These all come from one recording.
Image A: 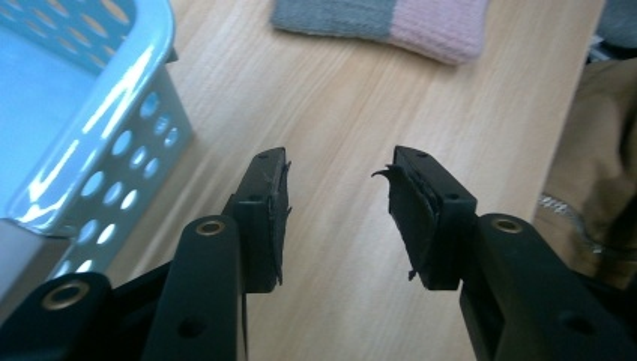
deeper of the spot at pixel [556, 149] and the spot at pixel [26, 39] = spot at pixel [556, 149]
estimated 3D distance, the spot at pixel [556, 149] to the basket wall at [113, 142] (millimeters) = 230
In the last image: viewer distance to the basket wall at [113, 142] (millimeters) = 76
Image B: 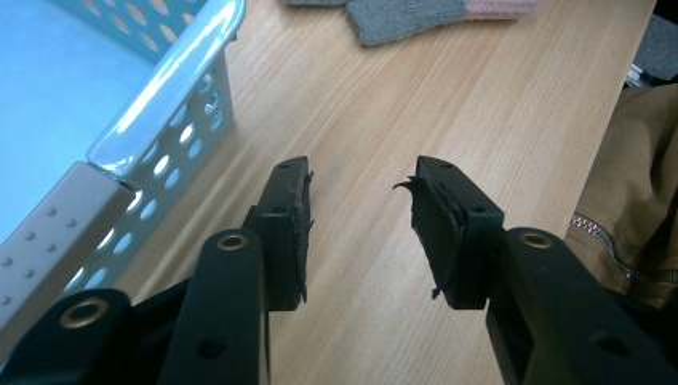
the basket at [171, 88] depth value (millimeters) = 84
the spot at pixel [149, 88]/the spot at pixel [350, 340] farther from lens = spot at pixel [350, 340]
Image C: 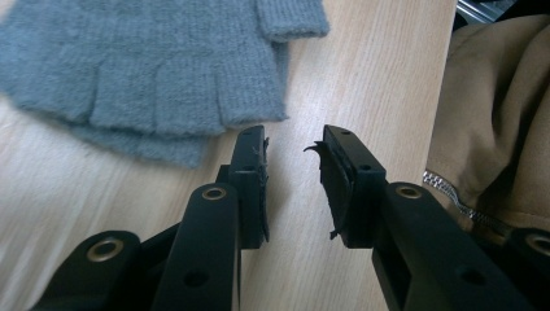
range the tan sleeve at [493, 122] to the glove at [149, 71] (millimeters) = 193
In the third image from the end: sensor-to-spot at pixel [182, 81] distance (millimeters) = 165
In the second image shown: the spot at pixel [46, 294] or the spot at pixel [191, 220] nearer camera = spot at pixel [46, 294]
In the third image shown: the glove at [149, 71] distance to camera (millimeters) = 112
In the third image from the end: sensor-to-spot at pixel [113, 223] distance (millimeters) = 124
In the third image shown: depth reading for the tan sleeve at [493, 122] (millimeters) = 171
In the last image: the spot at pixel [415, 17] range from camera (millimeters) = 162
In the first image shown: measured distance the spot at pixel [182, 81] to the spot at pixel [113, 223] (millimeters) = 79
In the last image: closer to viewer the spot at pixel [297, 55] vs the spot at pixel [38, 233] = spot at pixel [38, 233]
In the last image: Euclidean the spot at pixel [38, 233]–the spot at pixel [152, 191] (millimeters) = 42
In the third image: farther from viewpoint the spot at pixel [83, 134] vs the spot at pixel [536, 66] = spot at pixel [536, 66]
